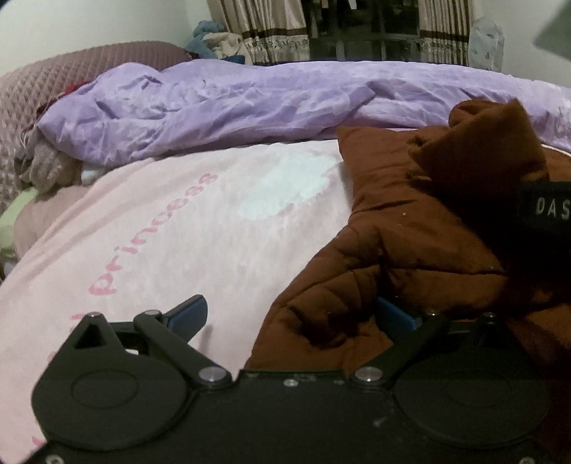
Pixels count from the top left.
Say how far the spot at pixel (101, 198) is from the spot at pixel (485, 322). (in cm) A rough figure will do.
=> I'd say 44 cm.
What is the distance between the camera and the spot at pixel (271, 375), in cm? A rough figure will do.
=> 6 cm or so.
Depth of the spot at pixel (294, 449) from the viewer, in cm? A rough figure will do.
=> 4 cm from the camera.
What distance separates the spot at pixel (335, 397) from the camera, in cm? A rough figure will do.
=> Estimated at 5 cm.
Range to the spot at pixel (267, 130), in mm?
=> Close to 380 mm.
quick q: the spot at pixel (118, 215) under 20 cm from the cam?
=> No
